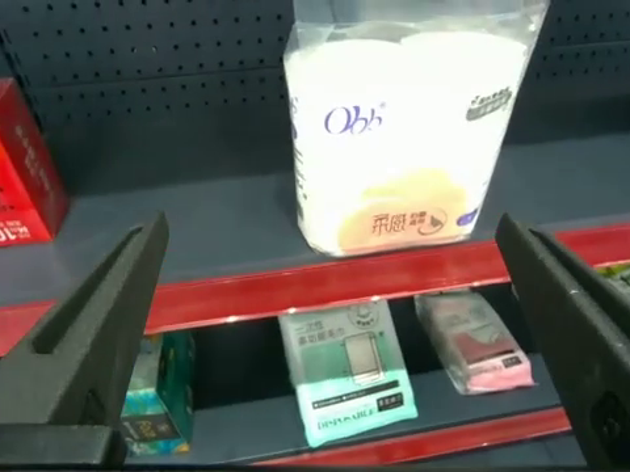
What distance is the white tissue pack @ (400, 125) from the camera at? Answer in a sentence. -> The distance from the camera to the white tissue pack @ (400, 125) is 292 millimetres.
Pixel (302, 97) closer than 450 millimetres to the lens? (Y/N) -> Y.
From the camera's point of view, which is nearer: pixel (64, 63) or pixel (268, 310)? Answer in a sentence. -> Looking at pixel (64, 63) and pixel (268, 310), what sits nearer the lens is pixel (268, 310).
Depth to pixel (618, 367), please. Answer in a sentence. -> In camera coordinates, pixel (618, 367) has a depth of 81 millimetres.
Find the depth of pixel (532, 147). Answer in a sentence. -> The camera sees pixel (532, 147) at a depth of 479 millimetres.
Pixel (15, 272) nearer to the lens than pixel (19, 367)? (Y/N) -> N.
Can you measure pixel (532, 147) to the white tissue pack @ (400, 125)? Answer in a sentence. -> The 3D distance between pixel (532, 147) and the white tissue pack @ (400, 125) comes to 260 millimetres.
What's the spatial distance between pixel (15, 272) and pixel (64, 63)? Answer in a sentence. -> The actual distance between pixel (15, 272) and pixel (64, 63) is close to 263 millimetres.
